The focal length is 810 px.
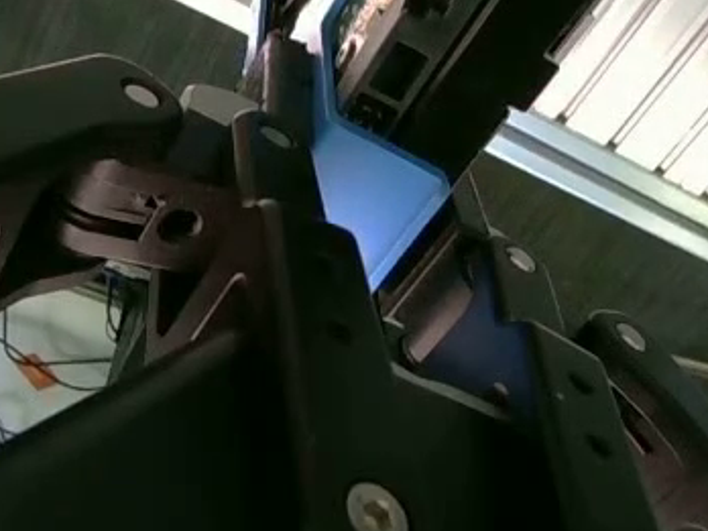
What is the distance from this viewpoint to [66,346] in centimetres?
145.8

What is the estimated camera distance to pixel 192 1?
0.432 m

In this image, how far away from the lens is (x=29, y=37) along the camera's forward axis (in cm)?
120.9

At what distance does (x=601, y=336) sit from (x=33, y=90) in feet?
0.284

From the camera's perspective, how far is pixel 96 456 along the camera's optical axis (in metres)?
0.066

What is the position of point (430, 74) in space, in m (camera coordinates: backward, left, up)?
(-0.126, -0.012, 0.030)

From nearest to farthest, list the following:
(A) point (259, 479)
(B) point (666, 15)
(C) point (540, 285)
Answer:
(A) point (259, 479) → (C) point (540, 285) → (B) point (666, 15)

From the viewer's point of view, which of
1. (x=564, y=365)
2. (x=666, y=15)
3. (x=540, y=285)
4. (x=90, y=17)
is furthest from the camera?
(x=90, y=17)

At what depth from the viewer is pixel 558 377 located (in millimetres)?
98

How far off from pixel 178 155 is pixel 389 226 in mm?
42

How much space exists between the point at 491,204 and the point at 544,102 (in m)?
1.026

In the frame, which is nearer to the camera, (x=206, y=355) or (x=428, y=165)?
(x=206, y=355)

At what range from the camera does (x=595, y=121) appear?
498mm

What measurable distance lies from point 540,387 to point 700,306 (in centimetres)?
172.2

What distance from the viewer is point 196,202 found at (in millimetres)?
106

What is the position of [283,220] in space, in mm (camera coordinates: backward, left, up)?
(-94, 8, 5)

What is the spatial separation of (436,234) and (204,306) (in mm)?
52

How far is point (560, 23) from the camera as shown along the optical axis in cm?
11.9

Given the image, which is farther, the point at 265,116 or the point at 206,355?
the point at 265,116

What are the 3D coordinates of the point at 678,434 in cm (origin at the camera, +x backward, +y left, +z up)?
(-11.2, -4.3, -2.2)

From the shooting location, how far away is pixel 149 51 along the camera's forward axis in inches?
49.00

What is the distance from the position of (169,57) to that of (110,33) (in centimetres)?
10.0
